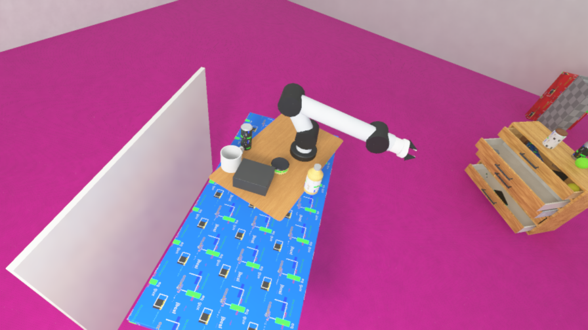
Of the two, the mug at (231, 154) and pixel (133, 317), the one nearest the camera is pixel (133, 317).
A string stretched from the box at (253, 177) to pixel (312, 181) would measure twenty-five centimetres.
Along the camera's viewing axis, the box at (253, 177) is one hundred twenty-seven centimetres out.
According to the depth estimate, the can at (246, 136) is one hundred thirty-eight centimetres from the camera.
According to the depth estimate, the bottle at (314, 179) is one hundred twenty-six centimetres from the camera.
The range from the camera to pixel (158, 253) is one hundred sixty-two centimetres.
